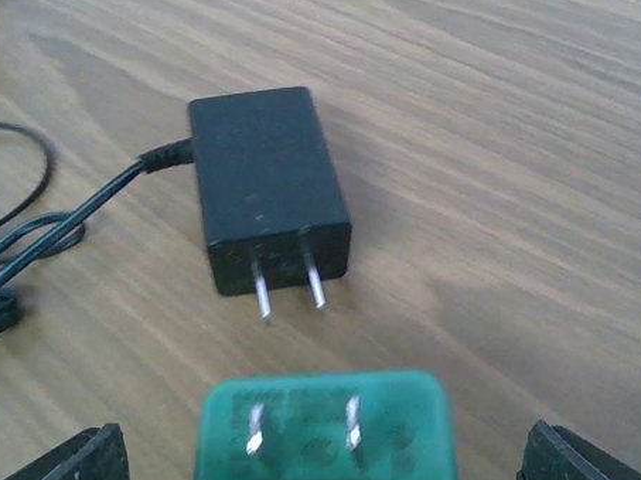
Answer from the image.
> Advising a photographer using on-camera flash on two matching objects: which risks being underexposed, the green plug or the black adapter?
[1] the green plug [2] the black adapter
[2] the black adapter
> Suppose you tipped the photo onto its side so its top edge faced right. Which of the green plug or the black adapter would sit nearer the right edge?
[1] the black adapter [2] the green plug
[1] the black adapter
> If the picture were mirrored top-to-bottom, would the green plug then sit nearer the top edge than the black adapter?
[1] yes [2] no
[1] yes
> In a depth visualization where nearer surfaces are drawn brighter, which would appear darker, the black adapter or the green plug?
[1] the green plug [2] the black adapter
[2] the black adapter
